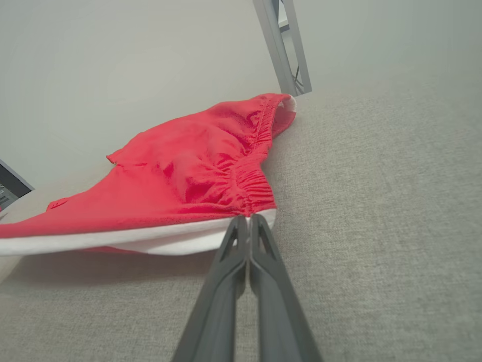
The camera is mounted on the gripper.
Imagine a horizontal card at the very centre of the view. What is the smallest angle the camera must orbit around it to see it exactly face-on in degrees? 56
